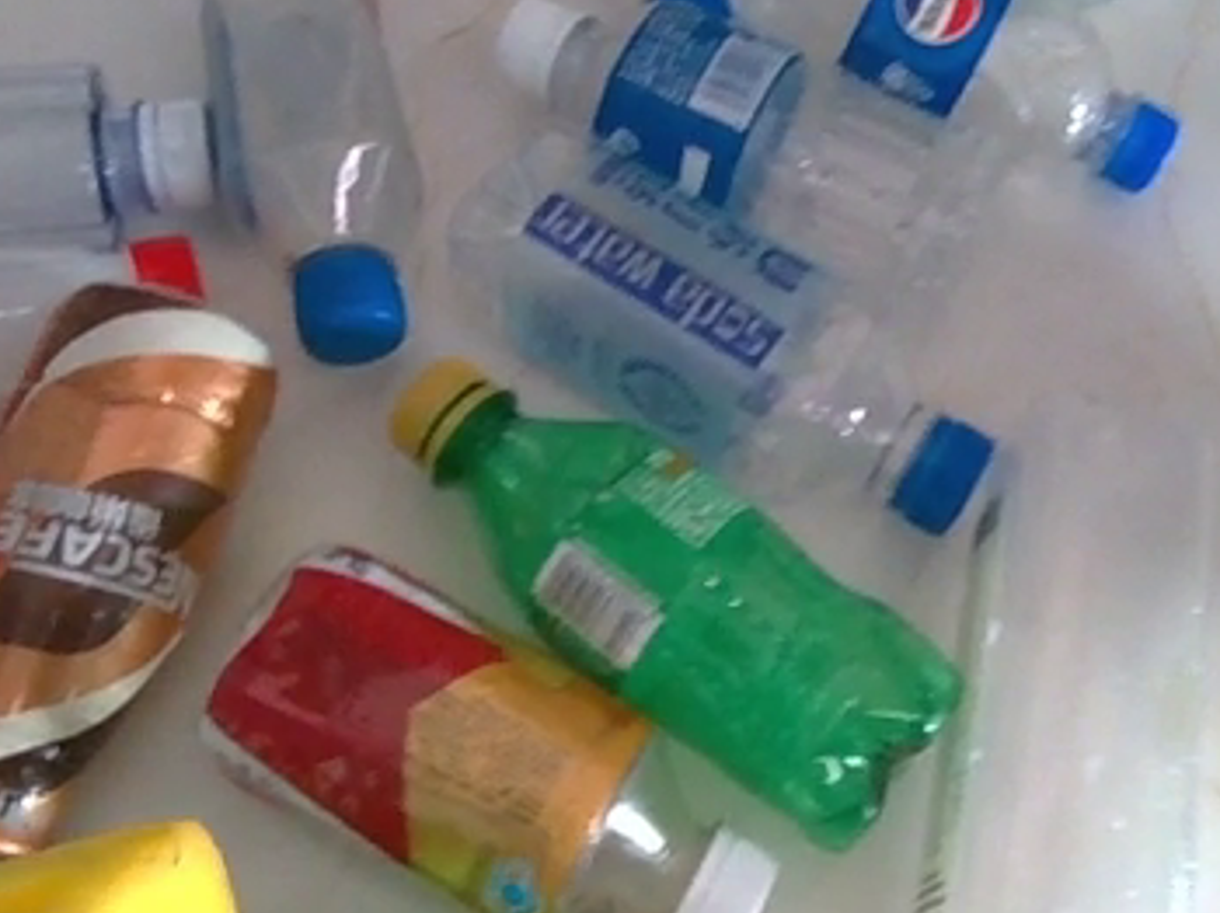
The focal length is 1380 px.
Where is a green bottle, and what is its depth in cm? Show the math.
Location: (643, 566)
Edge pixels: (403, 394), (900, 759)
Span in pixels = √((900 − 403)² + (759 − 394)²) = 617 px
Real span ≈ 15.6 cm
Distance = focal length × real span ÷ span in pixels = 1380 × 15.6 ÷ 617 = 34.9 cm
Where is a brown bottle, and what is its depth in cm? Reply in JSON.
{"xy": [99, 503], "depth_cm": 31.4}
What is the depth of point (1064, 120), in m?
0.456
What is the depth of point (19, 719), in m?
0.302
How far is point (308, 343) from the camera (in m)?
0.375
